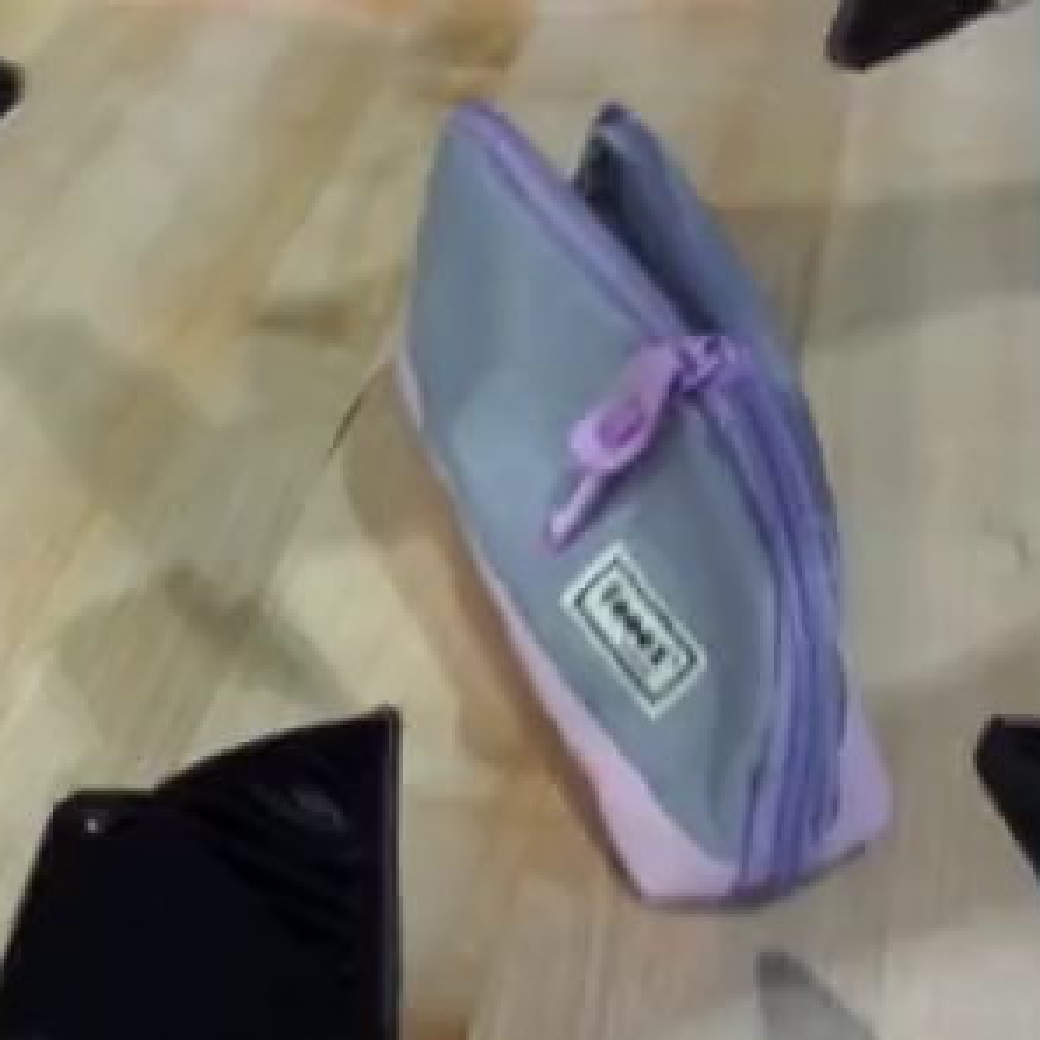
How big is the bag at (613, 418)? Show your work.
Actual size ≈ 21.2 cm
Endpoints: (469, 106), (822, 869)
Size in pixels = √((822 − 469)² + (869 − 106)²) = 841 px
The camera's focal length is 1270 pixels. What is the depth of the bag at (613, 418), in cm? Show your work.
Distance from the camera = focal length × actual size / size in pixels = 1270 × 21.2 / 841 = 32.0 cm
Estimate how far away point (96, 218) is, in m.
0.46
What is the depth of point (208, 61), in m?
0.52
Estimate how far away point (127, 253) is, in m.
0.45
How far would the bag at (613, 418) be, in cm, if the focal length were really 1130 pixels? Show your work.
Distance from the camera = focal length × actual size / size in pixels = 1130 × 21.2 / 841 = 28.5 cm
